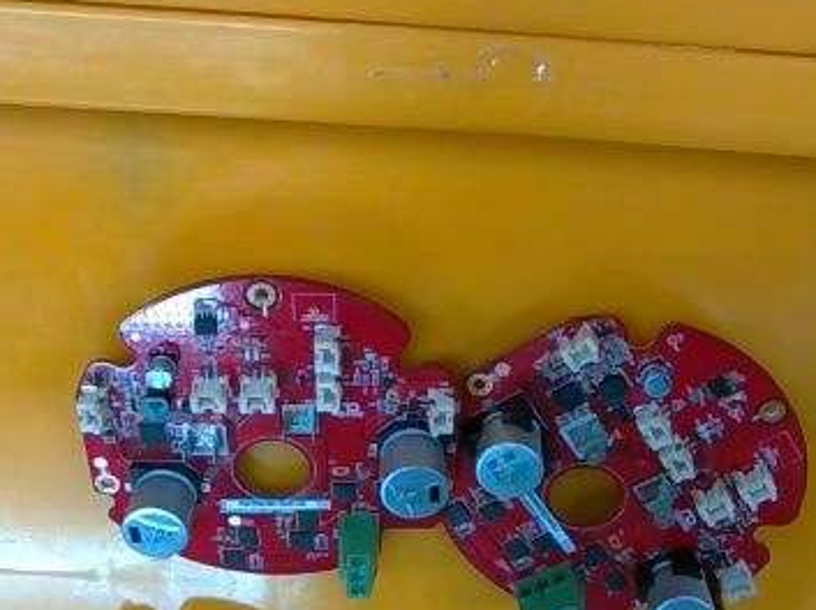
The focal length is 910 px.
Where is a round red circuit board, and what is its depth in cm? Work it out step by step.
Location: (690, 440)
Edge pixels: (464, 445), (801, 502)
Size in pixels = sqrt((801 - 464)^2 + (502 - 445)^2) = 342 px
Physical size ≈ 8.9 cm
Depth = focal length * physical size / size in pixels = 910 * 8.9 / 342 = 23.7 cm
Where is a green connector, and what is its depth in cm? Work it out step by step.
Location: (551, 599)
Edge pixels: (521, 609), (581, 590)
Size in pixels = sqrt((581 - 521)^2 + (609 - 590)^2) = 63 px
Physical size ≈ 1.6 cm
Depth = focal length * physical size / size in pixels = 910 * 1.6 / 63 = 23.1 cm
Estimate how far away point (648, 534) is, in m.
0.23
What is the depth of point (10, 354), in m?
0.22
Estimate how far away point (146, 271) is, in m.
0.21
